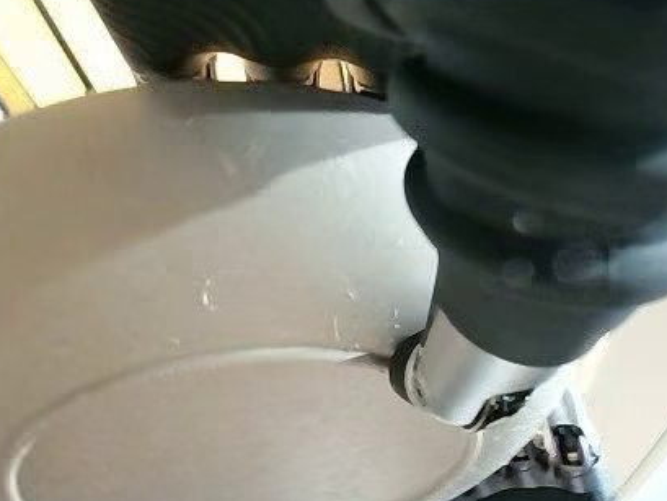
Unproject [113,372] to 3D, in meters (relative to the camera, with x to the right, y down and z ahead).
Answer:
(-0.043, 0.024, 0.098)

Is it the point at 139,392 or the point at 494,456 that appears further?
the point at 494,456

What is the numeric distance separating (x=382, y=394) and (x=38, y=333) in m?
0.074

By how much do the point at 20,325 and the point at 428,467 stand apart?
11.9 centimetres

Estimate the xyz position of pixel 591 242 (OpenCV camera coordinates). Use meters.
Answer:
(0.032, -0.001, 0.063)

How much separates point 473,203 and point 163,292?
0.060 m

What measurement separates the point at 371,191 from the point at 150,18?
4.7 cm

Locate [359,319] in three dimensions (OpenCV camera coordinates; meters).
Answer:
(0.005, 0.014, 0.104)

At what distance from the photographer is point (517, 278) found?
6.5 centimetres

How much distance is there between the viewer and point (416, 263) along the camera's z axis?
0.105 m

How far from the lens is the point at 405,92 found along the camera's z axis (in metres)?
0.063

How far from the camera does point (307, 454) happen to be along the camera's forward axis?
0.446 feet

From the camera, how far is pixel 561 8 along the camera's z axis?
4.7 centimetres

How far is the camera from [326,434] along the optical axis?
5.09 inches

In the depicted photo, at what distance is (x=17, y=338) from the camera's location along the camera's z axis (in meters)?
0.096

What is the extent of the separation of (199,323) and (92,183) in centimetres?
3.3

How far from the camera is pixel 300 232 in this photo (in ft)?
0.328

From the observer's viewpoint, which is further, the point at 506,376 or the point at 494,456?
the point at 494,456

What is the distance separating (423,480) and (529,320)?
0.351 ft

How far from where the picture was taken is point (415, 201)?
0.239ft
